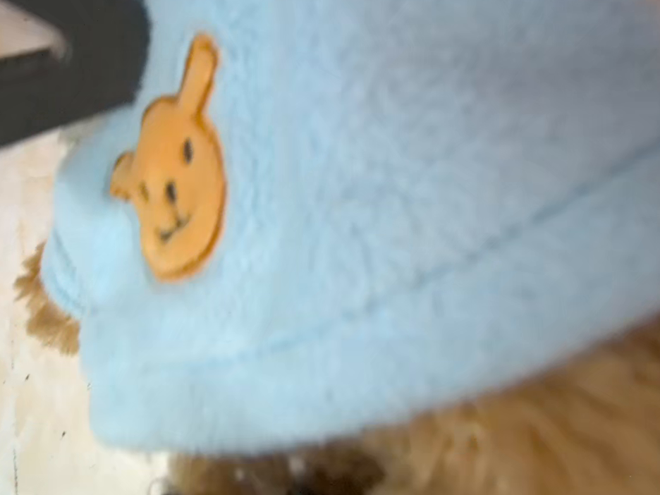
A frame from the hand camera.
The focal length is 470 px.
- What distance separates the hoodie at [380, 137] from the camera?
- ~5.7 cm
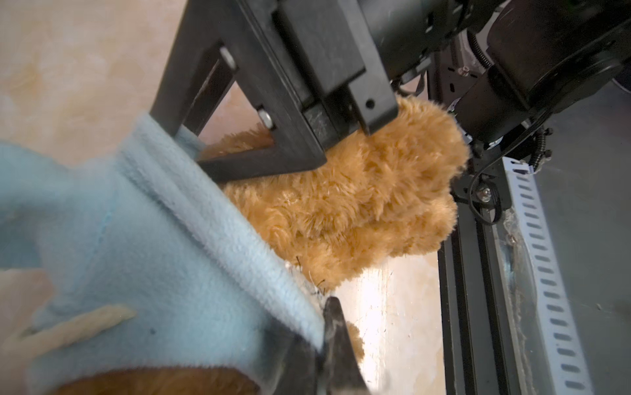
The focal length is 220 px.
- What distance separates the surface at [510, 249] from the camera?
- ~22.7 cm
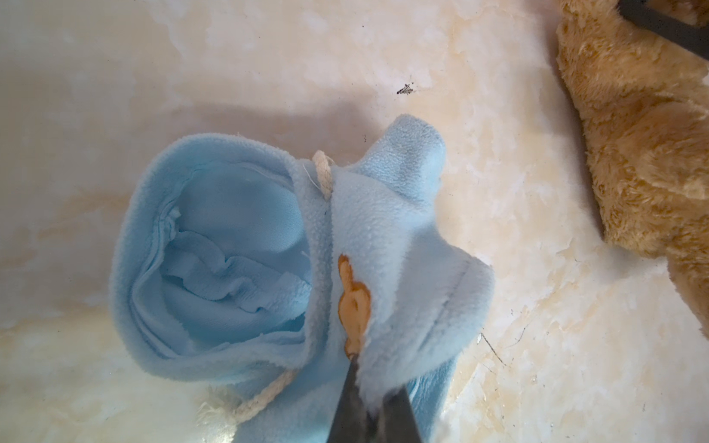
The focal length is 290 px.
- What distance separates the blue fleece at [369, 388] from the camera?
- ~7.1 cm
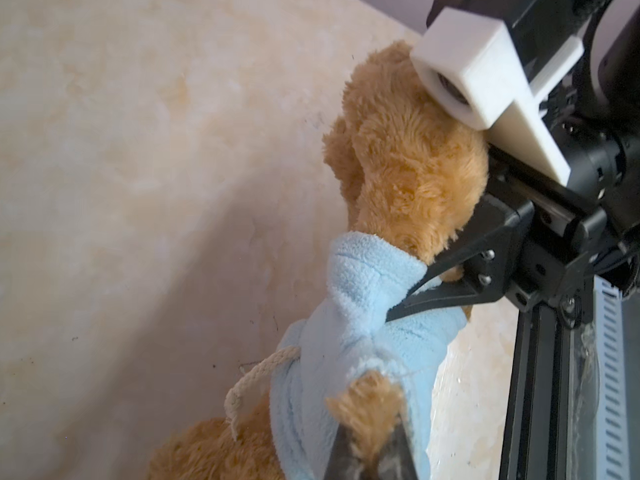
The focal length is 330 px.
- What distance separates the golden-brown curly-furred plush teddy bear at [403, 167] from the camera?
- ~13.5 cm
